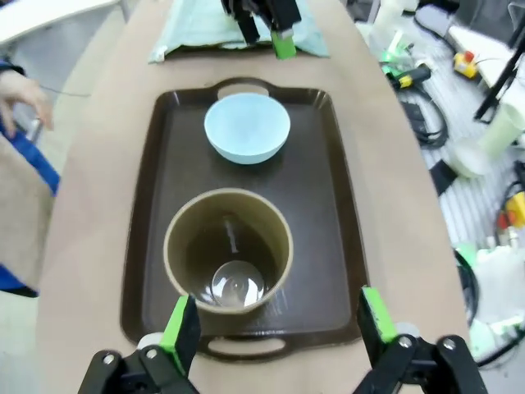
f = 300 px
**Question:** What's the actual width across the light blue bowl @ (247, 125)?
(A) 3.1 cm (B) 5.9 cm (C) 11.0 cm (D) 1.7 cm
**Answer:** C

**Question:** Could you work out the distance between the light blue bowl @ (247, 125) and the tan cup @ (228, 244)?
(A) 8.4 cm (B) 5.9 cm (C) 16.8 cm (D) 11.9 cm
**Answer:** C

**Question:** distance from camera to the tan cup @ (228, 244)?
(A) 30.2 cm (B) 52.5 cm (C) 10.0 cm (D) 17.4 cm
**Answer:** A

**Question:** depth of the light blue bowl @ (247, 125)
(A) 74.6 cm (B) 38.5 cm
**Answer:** B

